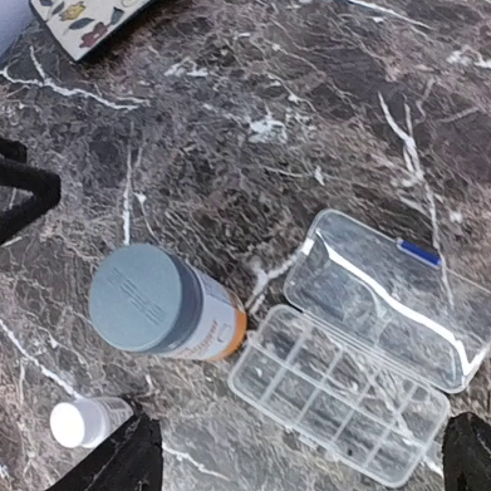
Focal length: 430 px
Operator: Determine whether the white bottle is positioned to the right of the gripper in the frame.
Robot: no
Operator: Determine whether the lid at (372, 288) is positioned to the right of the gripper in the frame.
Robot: yes
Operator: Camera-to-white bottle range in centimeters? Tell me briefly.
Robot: Somewhere near 21 centimeters.
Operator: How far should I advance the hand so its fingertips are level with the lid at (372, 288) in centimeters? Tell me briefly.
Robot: Looks like 17 centimeters.
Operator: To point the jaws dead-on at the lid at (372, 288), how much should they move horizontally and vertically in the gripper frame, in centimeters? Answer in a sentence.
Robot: Move 5 centimeters right and 7 centimeters down.
